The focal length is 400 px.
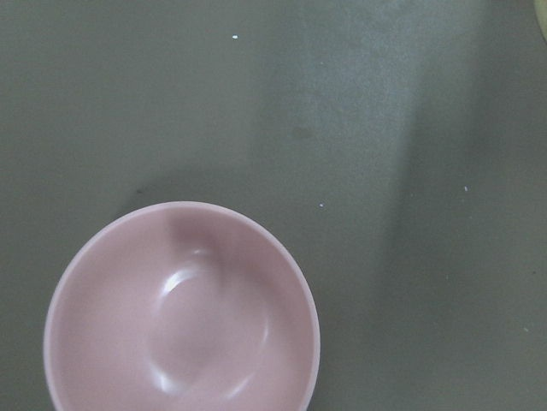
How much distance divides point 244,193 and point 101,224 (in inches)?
3.78

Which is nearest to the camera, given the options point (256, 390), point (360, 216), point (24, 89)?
point (256, 390)

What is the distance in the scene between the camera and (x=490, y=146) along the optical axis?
25.4cm

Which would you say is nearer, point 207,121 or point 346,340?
point 346,340

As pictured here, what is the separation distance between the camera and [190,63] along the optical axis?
0.884ft

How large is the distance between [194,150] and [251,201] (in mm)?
51

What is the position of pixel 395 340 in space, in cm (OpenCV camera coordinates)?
(7.4, 8.3, 24.1)

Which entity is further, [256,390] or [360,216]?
[360,216]

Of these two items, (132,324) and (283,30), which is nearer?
(132,324)

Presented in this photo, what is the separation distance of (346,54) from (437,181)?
10.3 centimetres

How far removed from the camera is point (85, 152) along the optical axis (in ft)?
0.867

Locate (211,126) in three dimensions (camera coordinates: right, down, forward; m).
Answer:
(-0.042, -0.052, 0.263)

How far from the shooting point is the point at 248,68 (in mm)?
268

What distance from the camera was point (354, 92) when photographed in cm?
26.2

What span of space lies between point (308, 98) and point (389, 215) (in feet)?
0.305

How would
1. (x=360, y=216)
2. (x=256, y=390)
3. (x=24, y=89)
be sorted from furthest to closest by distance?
(x=24, y=89) → (x=360, y=216) → (x=256, y=390)

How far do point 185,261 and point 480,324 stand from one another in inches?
7.23

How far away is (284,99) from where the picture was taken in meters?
0.264

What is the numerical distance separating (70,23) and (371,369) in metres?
0.306

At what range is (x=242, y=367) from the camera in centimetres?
23.6

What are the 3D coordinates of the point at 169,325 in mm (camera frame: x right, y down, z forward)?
(-64, 74, 242)

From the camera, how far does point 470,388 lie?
236 mm

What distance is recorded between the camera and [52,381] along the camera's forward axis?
19.1 centimetres
